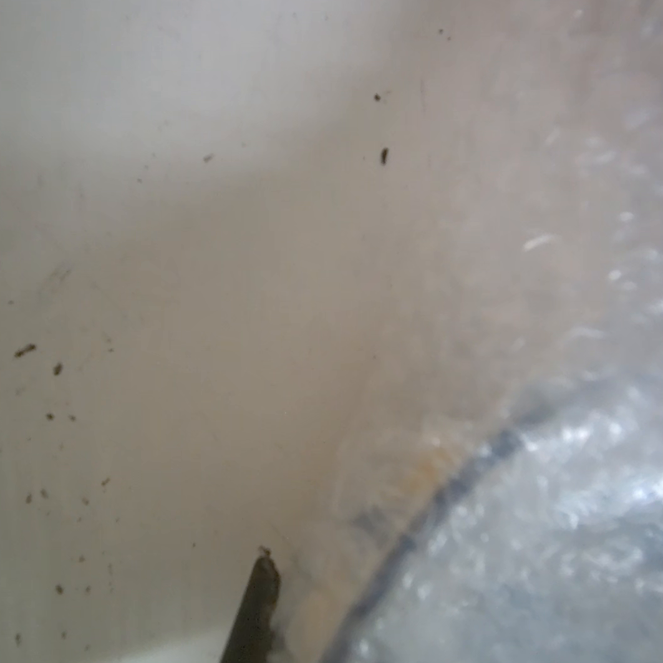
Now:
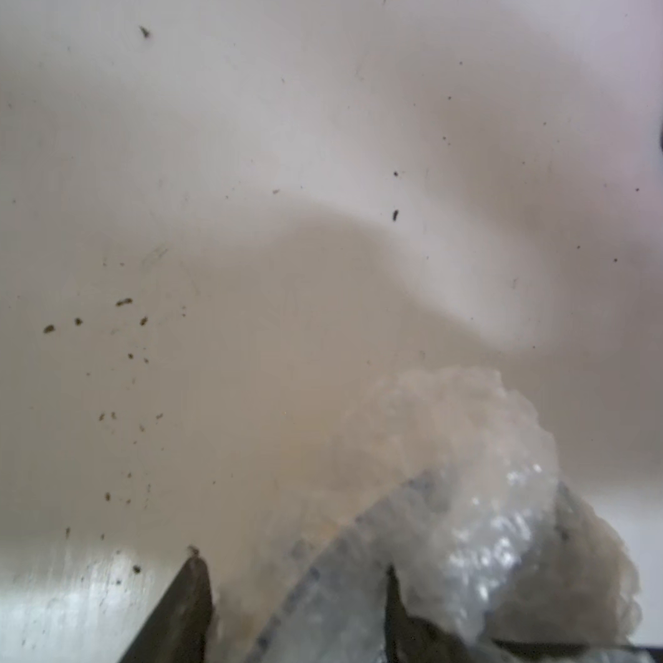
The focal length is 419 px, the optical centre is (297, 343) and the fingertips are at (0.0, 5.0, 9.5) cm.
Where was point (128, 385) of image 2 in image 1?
[54, 453]
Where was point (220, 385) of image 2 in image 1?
[179, 427]
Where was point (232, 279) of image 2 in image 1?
[169, 288]
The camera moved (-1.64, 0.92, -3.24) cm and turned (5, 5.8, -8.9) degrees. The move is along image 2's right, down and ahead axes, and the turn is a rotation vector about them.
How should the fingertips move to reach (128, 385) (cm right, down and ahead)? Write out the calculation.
Same point in image 1: (54, 453)
Lens distortion: small
With the camera's turn undone = (54, 453) rotated by (-5, -5.8, 8.9) degrees = (-32, 456)
Parallax in x = -32 − 128 = -160 px
Pixels from centre = -32 − 297 = -329 px
Depth = (focal length × move right − pixels from centre × move ahead) / parallax = (419 × (-1.64) − (-329) × (-3.24)) / (-160) = (-687.16 − 1065.96) / (-160) = -1753.12 / (-160) = 11.0 cm
Right of the camera = (x − centre x) × depth / focal length = (128 − 297) × 11.0 / 419 = -4.4 cm
Down from the camera = (y − centre y) × depth / focal length = (385 − 343) × 11.0 / 419 = 1.1 cm
Offset = (right, down, depth) − fingertips = (-4.4, 1.1, 11.0) − (0.0, 5.0, 9.5) = (-4.4, -3.9, 1.5) cm
If I closed now, would that point be between the fingertips? no
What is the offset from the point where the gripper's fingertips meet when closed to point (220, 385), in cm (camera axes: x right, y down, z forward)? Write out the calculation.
Same point in image 1: (179, 427)
Lens distortion: small
With the camera's turn undone = (179, 427) rotated by (-5, -5.8, 8.9) degrees = (114, 446)
Parallax in x = 114 − 220 = -106 px
Pixels from centre = 114 − 297 = -183 px
Depth = (focal length × move right − pixels from centre × move ahead) / parallax = (419 × (-1.64) − (-183) × (-3.24)) / (-106) = (-687.16 − 592.92) / (-106) = -1280.08 / (-106) = 12.1 cm
Right of the camera = (x − centre x) × depth / focal length = (220 − 297) × 12.1 / 419 = -2.2 cm
Down from the camera = (y − centre y) × depth / focal length = (385 − 343) × 12.1 / 419 = 1.2 cm
Offset = (right, down, depth) − fingertips = (-2.2, 1.2, 12.1) − (0.0, 5.0, 9.5) = (-2.2, -3.8, 2.6) cm
If I closed now, would that point be between the fingertips? no
